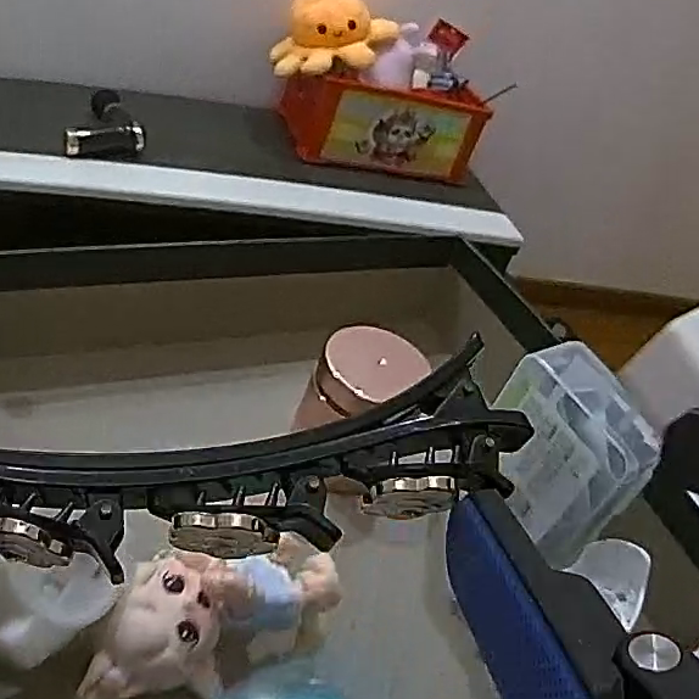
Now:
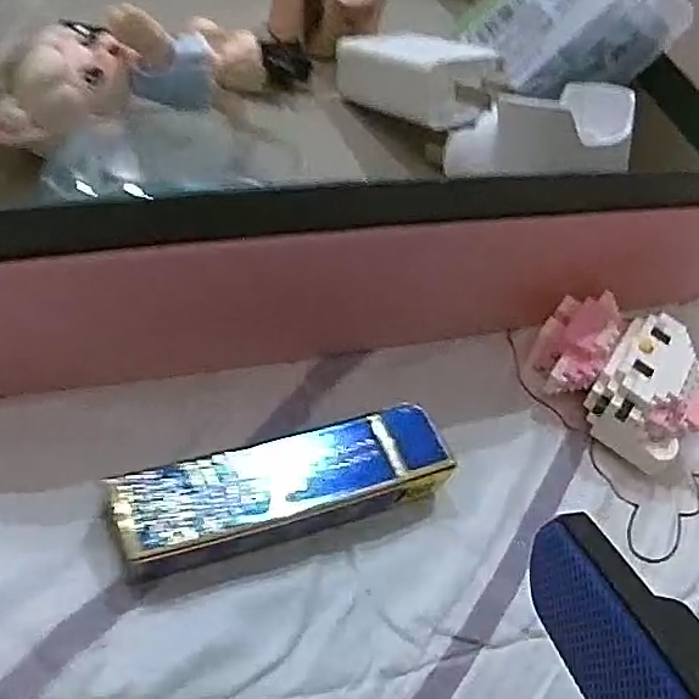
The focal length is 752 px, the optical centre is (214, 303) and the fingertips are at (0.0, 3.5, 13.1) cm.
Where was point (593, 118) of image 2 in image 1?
[612, 578]
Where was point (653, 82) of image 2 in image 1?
[660, 503]
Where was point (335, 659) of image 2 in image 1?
out of view
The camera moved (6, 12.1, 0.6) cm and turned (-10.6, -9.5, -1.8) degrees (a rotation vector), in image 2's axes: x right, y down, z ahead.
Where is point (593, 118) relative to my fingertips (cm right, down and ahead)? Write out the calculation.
Same point in image 1: (612, 578)
Lens distortion: too large to triangulate
Estimated depth ≈ 21.1 cm
Right of the camera ≈ 12.0 cm
Down from the camera ≈ -5.8 cm
Offset = (right, down, depth) - fingertips = (12.0, -5.8, 21.1) - (0.0, 3.5, 13.1) = (12.0, -9.3, 8.0) cm
Between the fingers? no
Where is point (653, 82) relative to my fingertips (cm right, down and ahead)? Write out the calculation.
Same point in image 1: (660, 503)
Lens distortion: too large to triangulate
Estimated depth ≈ 23.9 cm
Right of the camera ≈ 16.5 cm
Down from the camera ≈ -8.3 cm
Offset = (right, down, depth) - fingertips = (16.5, -8.3, 23.9) - (0.0, 3.5, 13.1) = (16.5, -11.8, 10.8) cm
Between the fingers? no
